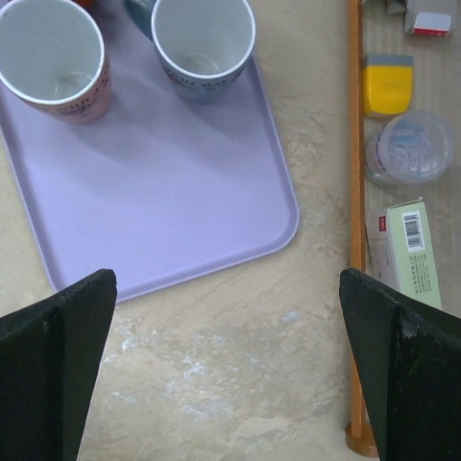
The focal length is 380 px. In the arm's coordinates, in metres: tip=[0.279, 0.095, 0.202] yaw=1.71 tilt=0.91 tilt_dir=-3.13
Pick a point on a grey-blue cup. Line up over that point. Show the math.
Grey-blue cup: at (203, 38)
Going straight down, the gripper lands at: (196, 255)
Gap right in the image: about 0.005 m
Gap up in the image: about 0.179 m
Image right, in the arm's axes = (cos(yaw), sin(yaw)) = (cos(1.71), sin(1.71)) = (-0.139, 0.990)
Image up, in the arm's axes = (-sin(yaw), cos(yaw)) = (-0.990, -0.139)
Move = gap right * image right + gap up * image up = 0.005 * (-0.139, 0.990) + 0.179 * (-0.990, -0.139) = (-0.178, -0.020) m
Target = tip + move = (0.279, 0.095) + (-0.178, -0.020) = (0.101, 0.075) m
Distance to move = sqrt((-0.178)^2 + (-0.020)^2) = 0.179 m
Lined up already (within 0.02 m)? 0.179 >= 0.02, so no
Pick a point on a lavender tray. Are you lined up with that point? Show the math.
Lavender tray: at (167, 192)
Going straight down, the gripper lands at: (196, 255)
Gap right in the image: about -0.025 m
Gap up in the image: about 0.055 m
Image right, in the arm's axes = (cos(yaw), sin(yaw)) = (cos(1.71), sin(1.71)) = (-0.139, 0.990)
Image up, in the arm's axes = (-sin(yaw), cos(yaw)) = (-0.990, -0.139)
Move = gap right * image right + gap up * image up = -0.025 * (-0.139, 0.990) + 0.055 * (-0.990, -0.139) = (-0.051, -0.032) m
Target = tip + move = (0.279, 0.095) + (-0.051, -0.032) = (0.228, 0.063) m
Distance to move = sqrt((-0.051)^2 + (-0.032)^2) = 0.060 m
Lined up (within 0.02 m)? 0.060 >= 0.02, so no
